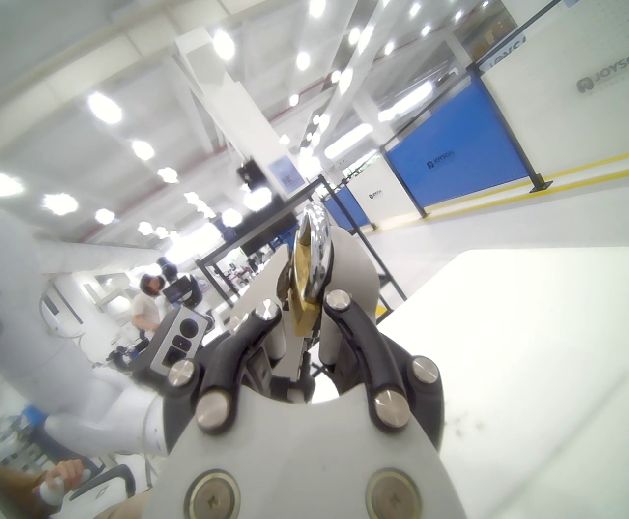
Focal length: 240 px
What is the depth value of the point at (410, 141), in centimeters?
262.8 centimeters
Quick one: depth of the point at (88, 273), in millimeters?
5130 millimeters
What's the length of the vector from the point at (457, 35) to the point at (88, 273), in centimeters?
1003.1 centimeters
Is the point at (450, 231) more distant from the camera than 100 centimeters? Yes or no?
yes
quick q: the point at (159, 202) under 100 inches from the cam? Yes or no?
no
